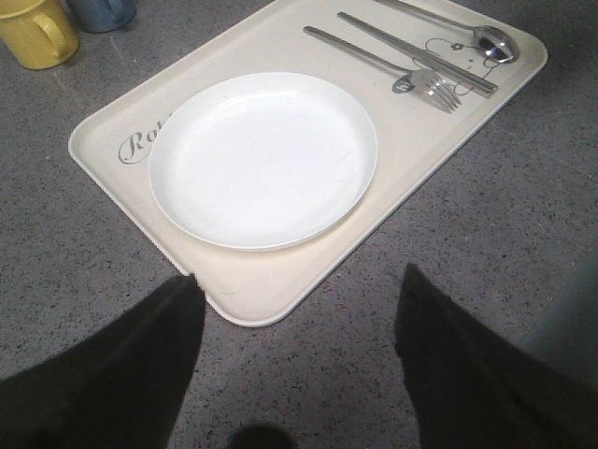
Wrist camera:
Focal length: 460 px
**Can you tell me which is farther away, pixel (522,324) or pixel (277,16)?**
The more distant is pixel (277,16).

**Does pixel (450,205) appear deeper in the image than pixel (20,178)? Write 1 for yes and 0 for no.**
0

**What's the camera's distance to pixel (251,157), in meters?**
Maybe 0.387 metres.

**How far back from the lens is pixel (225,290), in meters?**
Its depth is about 0.320 metres.

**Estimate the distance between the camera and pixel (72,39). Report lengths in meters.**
Roughly 0.490 metres.

